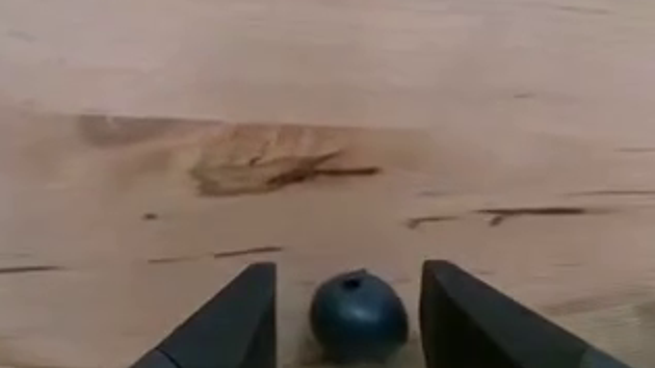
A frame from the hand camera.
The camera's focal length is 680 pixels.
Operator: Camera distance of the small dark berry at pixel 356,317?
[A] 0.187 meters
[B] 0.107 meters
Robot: B
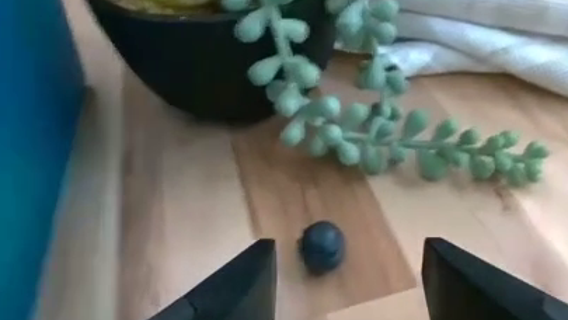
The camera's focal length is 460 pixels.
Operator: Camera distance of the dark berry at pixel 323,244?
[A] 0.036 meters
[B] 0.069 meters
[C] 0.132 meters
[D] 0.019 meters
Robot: C
